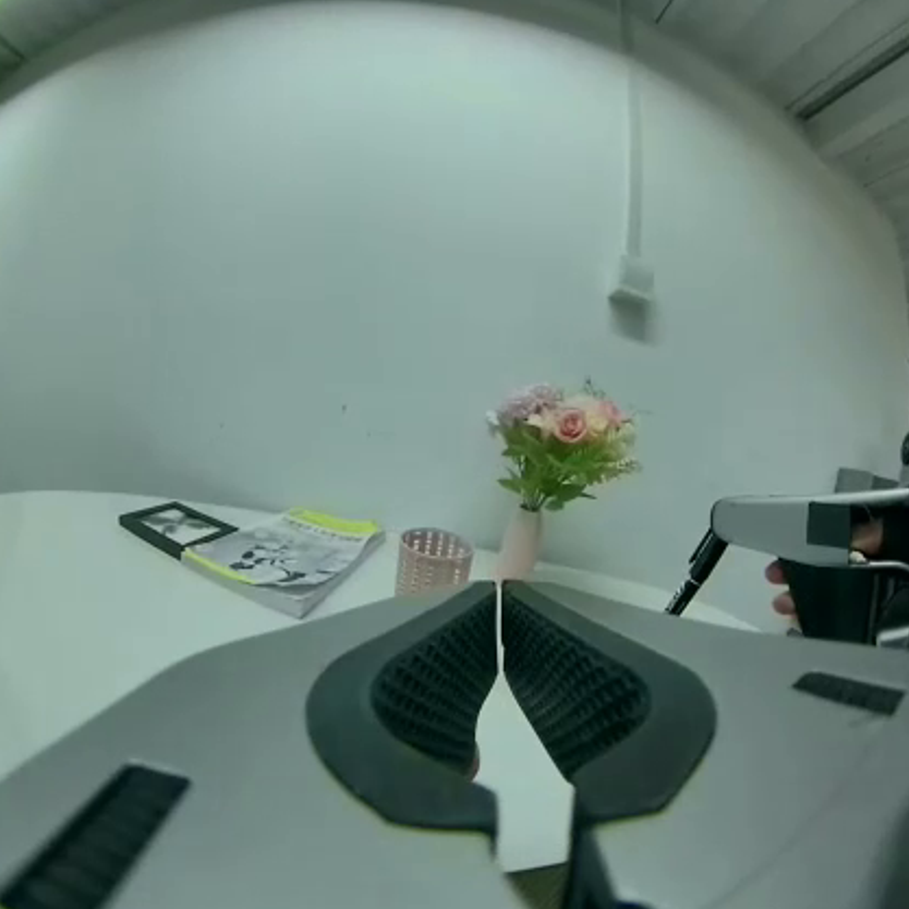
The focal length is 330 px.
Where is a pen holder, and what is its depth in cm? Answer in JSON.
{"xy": [434, 561], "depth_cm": 33.7}
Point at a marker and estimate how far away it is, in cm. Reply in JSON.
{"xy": [694, 574], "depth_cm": 16.7}
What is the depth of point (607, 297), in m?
0.673
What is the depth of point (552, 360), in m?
0.654
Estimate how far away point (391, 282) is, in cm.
58.9
